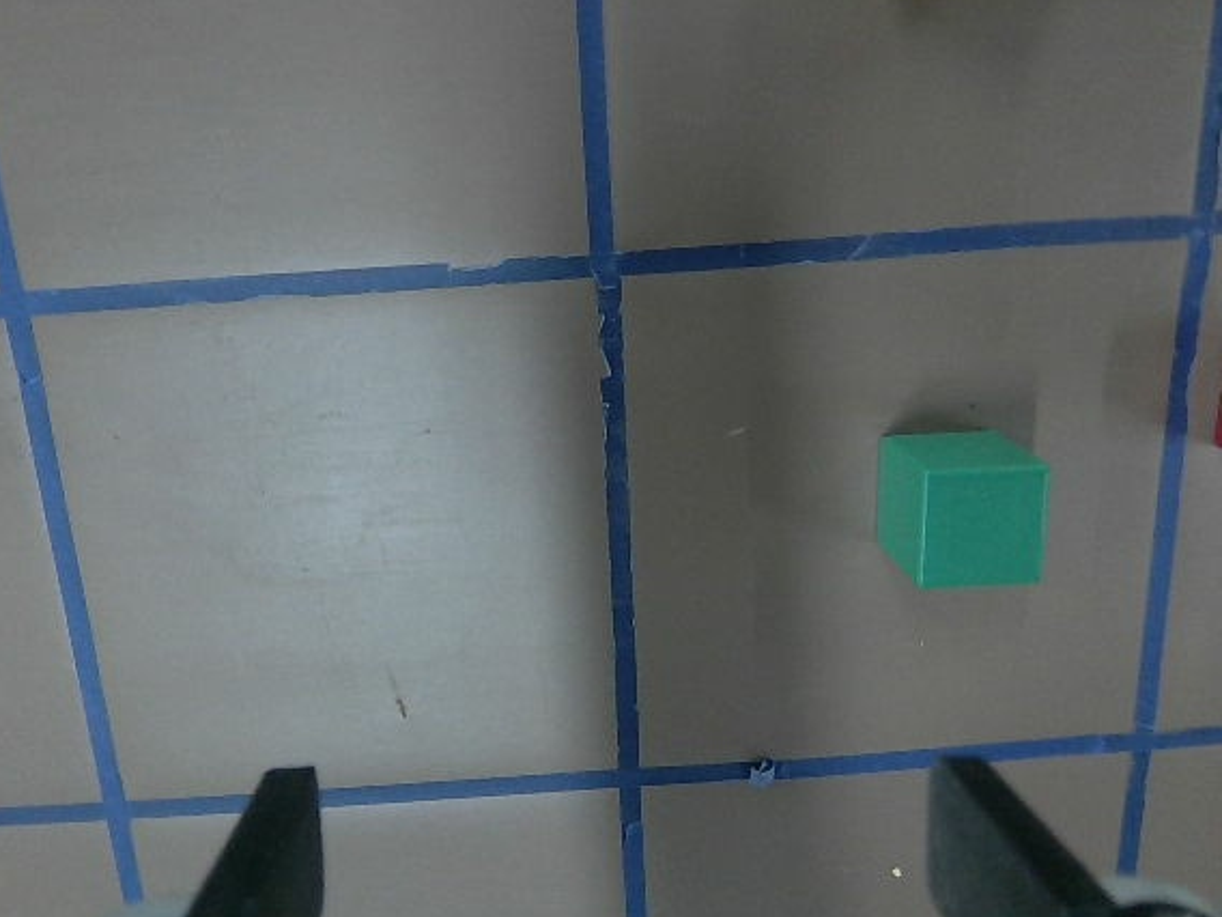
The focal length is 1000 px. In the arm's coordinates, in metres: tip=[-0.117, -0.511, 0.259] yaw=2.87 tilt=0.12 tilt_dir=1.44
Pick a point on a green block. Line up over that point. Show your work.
Green block: pixel (960, 496)
Going straight down, the gripper lands at: (561, 417)
Gap right in the image ≈ 0.150 m
Gap up in the image ≈ -0.024 m
Image right, in the arm's axes = (cos(yaw), sin(yaw)) = (cos(2.87), sin(2.87)) = (-0.963, 0.268)
Image up, in the arm's axes = (-sin(yaw), cos(yaw)) = (-0.268, -0.963)
Move = gap right × image right + gap up × image up = 0.150 × (-0.963, 0.268) + (-0.024) × (-0.268, -0.963) = (-0.138, 0.063) m
Goal = tip + move = (-0.117, -0.511) + (-0.138, 0.063) = (-0.255, -0.448) m
Distance to move = √((-0.138)² + 0.063²) = 0.152 m
Lined up before moving (within 0.02 m)? 0.152 ≥ 0.02, so no
